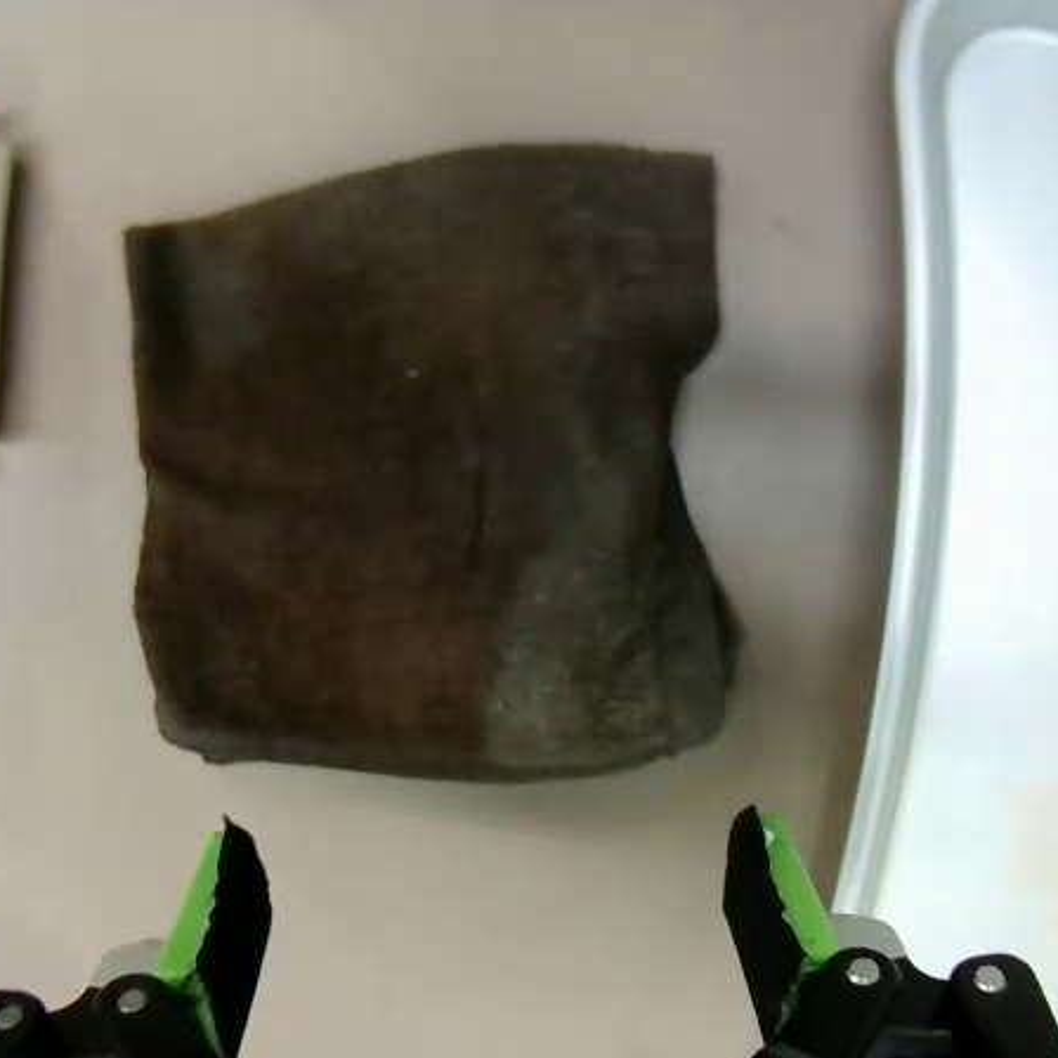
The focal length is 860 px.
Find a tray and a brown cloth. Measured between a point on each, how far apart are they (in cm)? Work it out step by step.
Tray: pixel (1035, 813), depth ≈ 19.0 cm
Brown cloth: pixel (426, 565), depth ≈ 21.8 cm
Difference across the image ≈ 17.6 cm
Depth difference = 21.8 - 19.0 = 2.8 cm
Distance = √(difference across the image² + depth difference²) = √(17.6² + 2.8²) = 17.8 cm
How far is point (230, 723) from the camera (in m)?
0.247
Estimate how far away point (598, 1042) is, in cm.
24.4
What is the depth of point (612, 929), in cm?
23.6
